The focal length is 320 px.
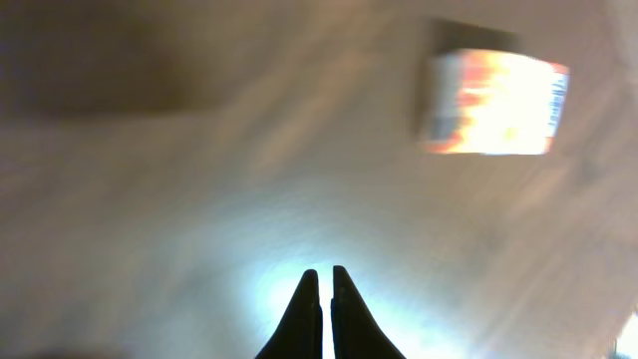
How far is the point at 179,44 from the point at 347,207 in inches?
4.41

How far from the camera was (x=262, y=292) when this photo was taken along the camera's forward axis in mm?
168

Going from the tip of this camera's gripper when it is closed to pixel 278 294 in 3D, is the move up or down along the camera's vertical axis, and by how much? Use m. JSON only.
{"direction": "down", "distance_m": 0.027}

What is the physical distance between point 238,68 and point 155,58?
3.3cm

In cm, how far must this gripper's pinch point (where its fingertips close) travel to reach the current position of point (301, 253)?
7.8

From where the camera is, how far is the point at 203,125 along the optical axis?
0.459ft

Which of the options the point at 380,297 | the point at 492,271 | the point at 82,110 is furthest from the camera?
the point at 492,271

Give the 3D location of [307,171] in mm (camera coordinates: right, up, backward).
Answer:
(-4, 4, -164)

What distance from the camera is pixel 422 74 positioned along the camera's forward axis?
18.0 centimetres

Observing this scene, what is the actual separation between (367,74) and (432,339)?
19.0 cm

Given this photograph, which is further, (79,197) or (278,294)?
(278,294)

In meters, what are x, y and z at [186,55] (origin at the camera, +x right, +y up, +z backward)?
(-0.053, 0.050, -0.132)

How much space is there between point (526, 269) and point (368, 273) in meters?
0.154

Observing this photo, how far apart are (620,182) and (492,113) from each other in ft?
0.682

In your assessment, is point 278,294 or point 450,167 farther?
point 450,167

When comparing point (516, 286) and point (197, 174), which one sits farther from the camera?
point (516, 286)

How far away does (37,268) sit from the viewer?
0.414ft

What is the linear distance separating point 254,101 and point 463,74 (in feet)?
0.365

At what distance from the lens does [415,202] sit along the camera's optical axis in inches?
7.76

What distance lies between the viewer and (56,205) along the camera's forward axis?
0.124 metres

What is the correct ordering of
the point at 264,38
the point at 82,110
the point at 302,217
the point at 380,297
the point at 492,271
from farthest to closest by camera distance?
1. the point at 492,271
2. the point at 380,297
3. the point at 302,217
4. the point at 264,38
5. the point at 82,110

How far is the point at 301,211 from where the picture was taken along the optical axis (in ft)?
0.550

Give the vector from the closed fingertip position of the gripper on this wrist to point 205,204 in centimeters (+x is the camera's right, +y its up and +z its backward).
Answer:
(-5.0, 2.3, -5.3)

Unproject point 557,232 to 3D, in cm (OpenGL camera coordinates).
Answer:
(20.0, -4.5, -26.6)

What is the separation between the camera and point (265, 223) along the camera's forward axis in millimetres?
161

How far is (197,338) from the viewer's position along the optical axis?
6.26 inches

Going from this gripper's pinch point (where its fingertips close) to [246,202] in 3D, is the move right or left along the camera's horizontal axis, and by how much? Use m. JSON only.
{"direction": "left", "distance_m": 0.033}
